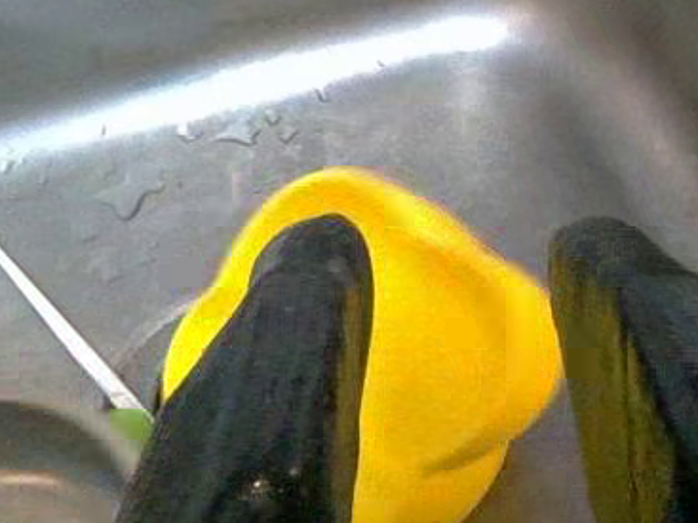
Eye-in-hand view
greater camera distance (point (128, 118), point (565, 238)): point (128, 118)
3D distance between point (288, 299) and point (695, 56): 0.234 meters
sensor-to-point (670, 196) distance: 0.275 meters
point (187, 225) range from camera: 0.305 meters
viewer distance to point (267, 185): 0.310 meters
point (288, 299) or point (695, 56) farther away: point (695, 56)
